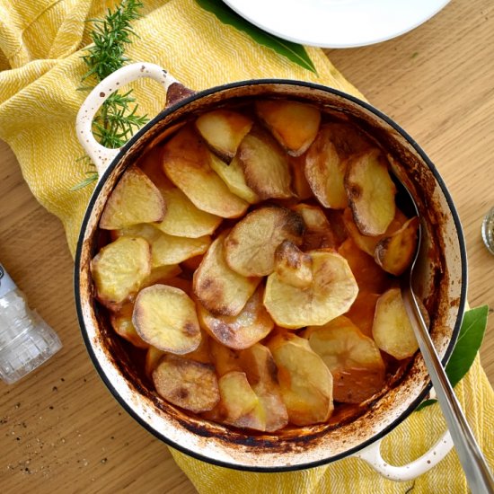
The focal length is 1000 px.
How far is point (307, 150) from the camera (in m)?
0.635
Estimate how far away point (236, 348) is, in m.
0.626
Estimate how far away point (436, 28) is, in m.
0.726
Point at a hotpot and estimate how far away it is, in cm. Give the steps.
Position in the image: (290, 440)
Endpoints: (114, 74), (412, 476)
Size in pixels = sqrt((412 - 114)^2 + (476 - 74)^2) = 500 px
Real size ≈ 31.6 cm
Distance from the camera = focal length * real size / size in pixels = 1000 * 31.6 / 500 = 63.2 cm
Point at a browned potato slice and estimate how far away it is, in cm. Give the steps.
Position in the image: (198, 175)
Endpoints: (171, 138), (231, 217)
Size in pixels = sqrt((231 - 171)^2 + (217 - 138)^2) = 99 px
Real size ≈ 6.3 cm
Distance from the camera = focal length * real size / size in pixels = 1000 * 6.3 / 99 = 63.6 cm
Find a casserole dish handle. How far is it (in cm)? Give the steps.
Position in the image: (105, 92)
Endpoints: (81, 144), (160, 66)
Size in pixels = sqrt((160 - 81)^2 + (144 - 66)^2) = 111 px
Real size ≈ 6.7 cm
Distance from the camera = focal length * real size / size in pixels = 1000 * 6.7 / 111 = 60.4 cm
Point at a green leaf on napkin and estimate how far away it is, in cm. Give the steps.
Position in the image: (464, 348)
Endpoints: (418, 410), (486, 305)
Size in pixels = sqrt((486 - 418)^2 + (410 - 305)^2) = 125 px
Real size ≈ 8.7 cm
Distance from the camera = focal length * real size / size in pixels = 1000 * 8.7 / 125 = 69.6 cm
